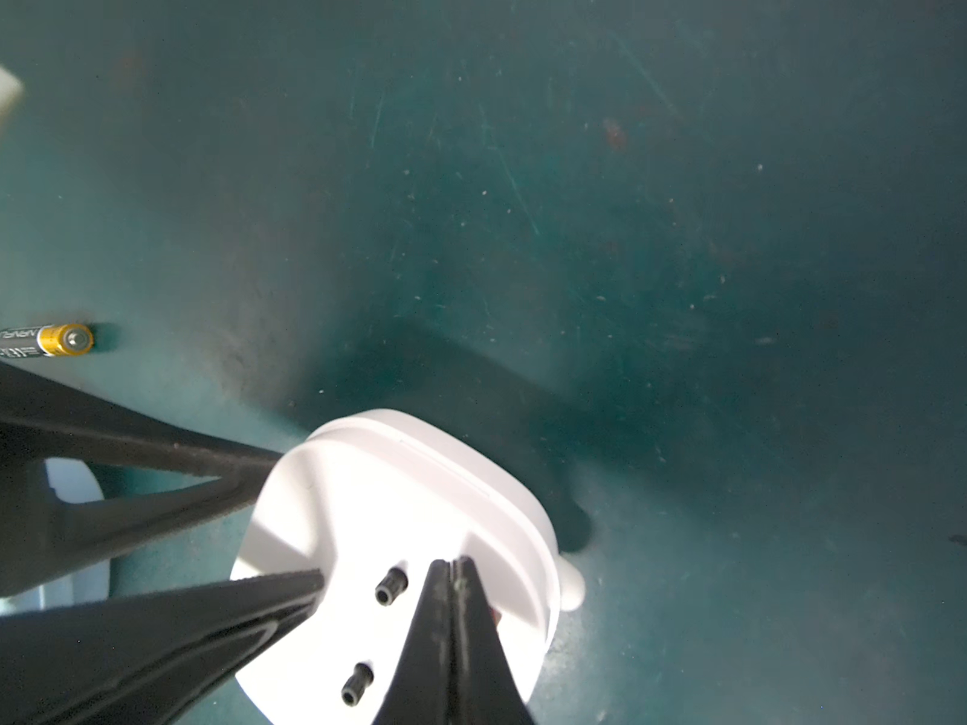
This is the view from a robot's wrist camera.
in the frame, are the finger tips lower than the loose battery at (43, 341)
yes

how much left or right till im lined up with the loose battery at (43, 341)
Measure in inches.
left: 7.4

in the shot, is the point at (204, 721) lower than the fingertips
yes

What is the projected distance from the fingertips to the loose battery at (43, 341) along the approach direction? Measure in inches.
4.3

